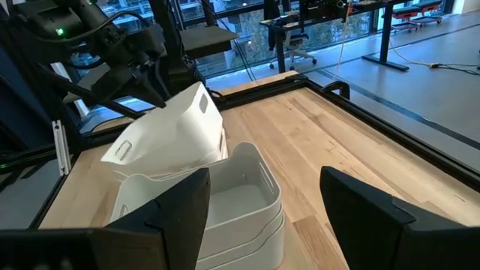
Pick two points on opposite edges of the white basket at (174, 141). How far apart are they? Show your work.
Real span ≈ 19.4 cm
Edge pixels: (119, 176), (219, 113)
Span in the image = √((219 − 119)² + (176 − 113)²) = 118 px
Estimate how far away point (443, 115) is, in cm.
207.3
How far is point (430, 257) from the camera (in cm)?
5.1
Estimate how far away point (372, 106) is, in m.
2.40
